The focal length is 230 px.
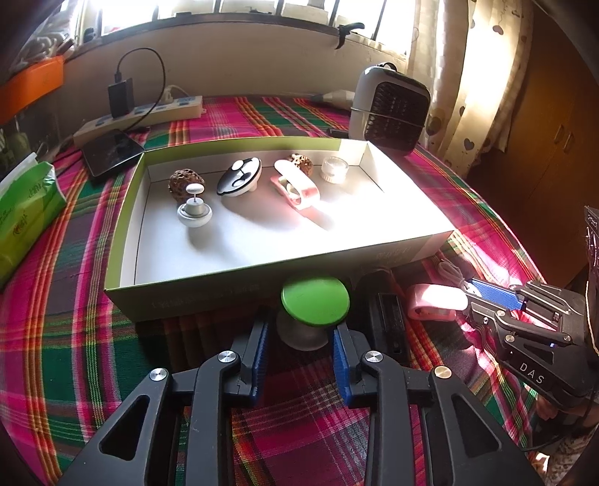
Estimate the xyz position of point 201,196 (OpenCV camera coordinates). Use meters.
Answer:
(-0.083, -0.049, 0.181)

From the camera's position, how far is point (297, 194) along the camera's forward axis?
18.8cm

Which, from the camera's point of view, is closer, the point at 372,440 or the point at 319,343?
the point at 372,440

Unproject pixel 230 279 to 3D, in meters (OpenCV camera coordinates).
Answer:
(-0.032, 0.012, 0.106)

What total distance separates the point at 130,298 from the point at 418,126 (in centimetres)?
38.3

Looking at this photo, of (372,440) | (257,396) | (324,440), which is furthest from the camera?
(324,440)

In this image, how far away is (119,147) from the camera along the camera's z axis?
211 mm

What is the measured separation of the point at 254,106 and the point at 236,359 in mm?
453

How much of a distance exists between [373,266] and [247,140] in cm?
15.7

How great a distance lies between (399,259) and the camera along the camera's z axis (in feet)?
0.518

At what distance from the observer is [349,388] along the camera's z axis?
6.9cm

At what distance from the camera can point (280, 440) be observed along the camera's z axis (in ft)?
0.282

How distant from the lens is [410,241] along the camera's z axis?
0.465 feet

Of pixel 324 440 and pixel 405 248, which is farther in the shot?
pixel 405 248

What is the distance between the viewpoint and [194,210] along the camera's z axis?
146mm

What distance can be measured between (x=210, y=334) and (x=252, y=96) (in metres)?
0.523

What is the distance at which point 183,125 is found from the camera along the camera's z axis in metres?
0.282

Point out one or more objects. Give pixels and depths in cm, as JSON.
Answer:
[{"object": "green-lidded jar", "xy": [315, 299], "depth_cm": 10.6}, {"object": "open box", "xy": [123, 209], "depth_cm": 11.5}, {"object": "pink clip", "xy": [434, 304], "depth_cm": 12.8}, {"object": "black block", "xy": [385, 317], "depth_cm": 11.5}]
